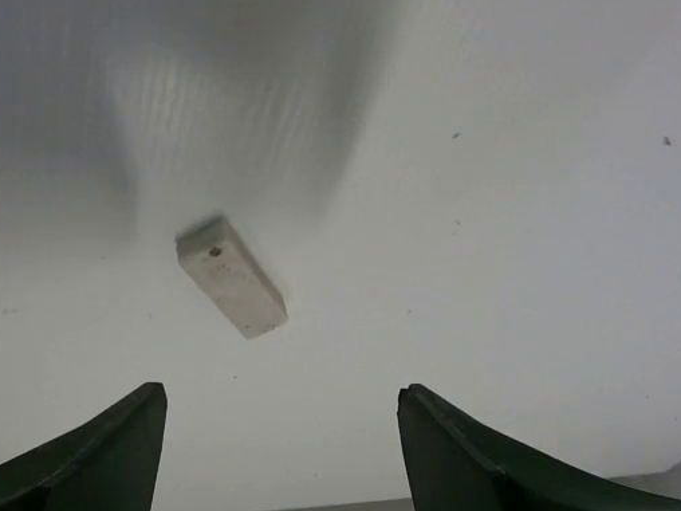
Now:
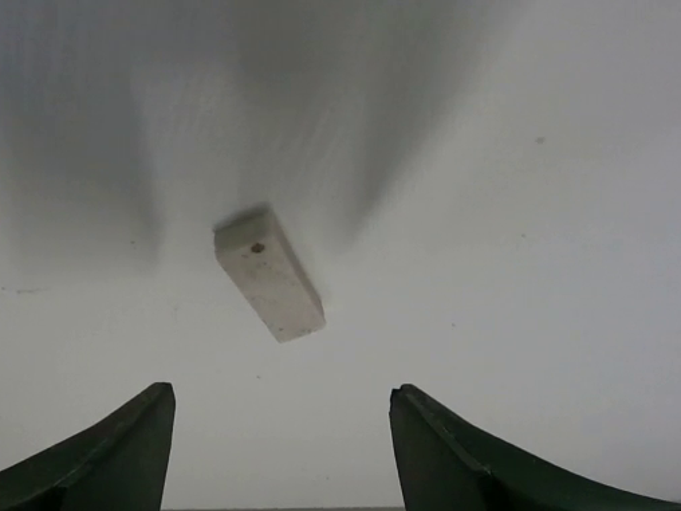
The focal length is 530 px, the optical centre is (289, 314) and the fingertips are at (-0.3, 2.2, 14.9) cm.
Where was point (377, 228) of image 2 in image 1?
[325, 225]
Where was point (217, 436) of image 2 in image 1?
[200, 440]
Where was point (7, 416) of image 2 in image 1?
out of view
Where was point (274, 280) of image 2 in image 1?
[234, 281]
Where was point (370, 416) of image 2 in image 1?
[343, 413]
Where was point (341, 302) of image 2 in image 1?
[302, 297]
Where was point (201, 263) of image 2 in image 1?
[166, 270]
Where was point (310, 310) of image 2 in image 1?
[272, 307]
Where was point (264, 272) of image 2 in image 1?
[224, 274]
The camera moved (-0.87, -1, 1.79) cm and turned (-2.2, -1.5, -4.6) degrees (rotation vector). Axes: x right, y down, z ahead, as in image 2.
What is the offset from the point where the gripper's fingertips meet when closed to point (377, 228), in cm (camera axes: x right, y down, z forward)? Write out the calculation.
Same point in image 1: (325, 225)
Lens distortion: small
With the camera's turn undone = (325, 225) rotated by (2.2, 1.5, 4.6) degrees = (347, 207)
Parallax in x = 347 − 377 = -30 px
Pixels from centre = 347 − 289 = 58 px
Depth = (focal length × move right − pixels from centre × move ahead) / parallax = (530 × (-0.87) − 58 × 1.79) / (-30) = (-461.1 − 103.82) / (-30) = -564.92 / (-30) = 18.8 cm
Right of the camera = (x − centre x) × depth / focal length = (377 − 289) × 18.8 / 530 = 3.1 cm
Down from the camera = (y − centre y) × depth / focal length = (228 − 314) × 18.8 / 530 = -3.1 cm
Offset = (right, down, depth) − fingertips = (3.1, -3.1, 18.8) − (-0.3, 2.2, 14.9) = (3.4, -5.3, 3.9) cm
Between the fingers? no
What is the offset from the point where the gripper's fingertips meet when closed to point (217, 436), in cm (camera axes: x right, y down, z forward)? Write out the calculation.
Same point in image 1: (200, 440)
Lens distortion: small
With the camera's turn undone = (200, 440) rotated by (2.2, 1.5, 4.6) degrees = (206, 411)
Parallax in y = 411 − 436 = -25 px
Pixels from centre = 411 − 314 = 97 px
Depth = (focal length × move down − pixels from centre × move ahead) / parallax = (530 × (-1) − 97 × 1.79) / (-25) = (-530 − 173.63) / (-25) = -703.63 / (-25) = 28.1 cm
Right of the camera = (x − centre x) × depth / focal length = (217 − 289) × 28.1 / 530 = -3.8 cm
Down from the camera = (y − centre y) × depth / focal length = (436 − 314) × 28.1 / 530 = 6.5 cm
Offset = (right, down, depth) − fingertips = (-3.8, 6.5, 28.1) − (-0.3, 2.2, 14.9) = (-3.5, 4.3, 13.2) cm
Between the fingers? no
